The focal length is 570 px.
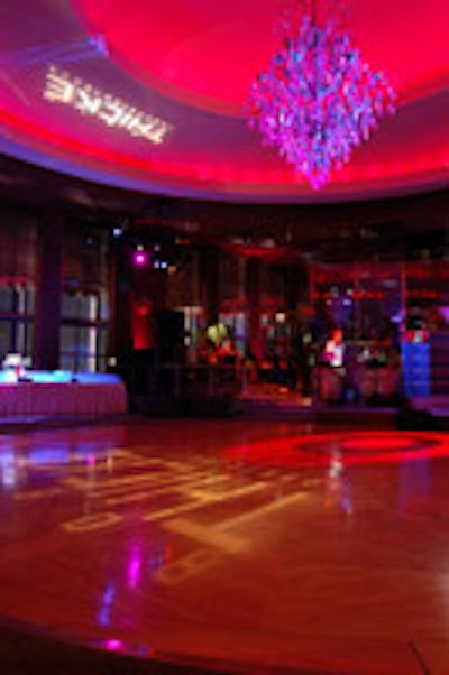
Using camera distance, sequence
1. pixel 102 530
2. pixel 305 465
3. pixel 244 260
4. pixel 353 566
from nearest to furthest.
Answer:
pixel 353 566 < pixel 102 530 < pixel 305 465 < pixel 244 260

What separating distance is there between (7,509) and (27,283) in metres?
9.52

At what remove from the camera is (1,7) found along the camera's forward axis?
263 inches

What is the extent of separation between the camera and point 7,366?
9977mm

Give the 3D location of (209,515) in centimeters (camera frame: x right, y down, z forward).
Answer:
(-9, 111, 359)

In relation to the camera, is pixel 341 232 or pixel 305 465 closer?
pixel 305 465

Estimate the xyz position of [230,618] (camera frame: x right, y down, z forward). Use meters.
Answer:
(0.02, 1.00, 2.05)

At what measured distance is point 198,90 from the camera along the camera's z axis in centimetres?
934

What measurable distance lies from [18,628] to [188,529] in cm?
140

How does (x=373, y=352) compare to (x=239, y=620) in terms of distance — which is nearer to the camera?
(x=239, y=620)

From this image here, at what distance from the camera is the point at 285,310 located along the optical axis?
1709 cm

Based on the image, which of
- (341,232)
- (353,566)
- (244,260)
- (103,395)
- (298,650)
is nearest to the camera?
(298,650)

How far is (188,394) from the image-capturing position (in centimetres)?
1274

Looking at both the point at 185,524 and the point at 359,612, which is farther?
the point at 185,524

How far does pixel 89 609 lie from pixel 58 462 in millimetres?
3817

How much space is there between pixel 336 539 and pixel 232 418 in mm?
7946

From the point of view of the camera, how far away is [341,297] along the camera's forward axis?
14.2 meters

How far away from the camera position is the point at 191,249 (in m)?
15.9

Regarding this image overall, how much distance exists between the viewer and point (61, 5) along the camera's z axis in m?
6.54

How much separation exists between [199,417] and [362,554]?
27.6 ft

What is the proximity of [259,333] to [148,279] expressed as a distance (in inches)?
156

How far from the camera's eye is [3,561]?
271cm

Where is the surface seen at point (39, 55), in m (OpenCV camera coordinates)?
(-2.50, -3.82, 7.77)
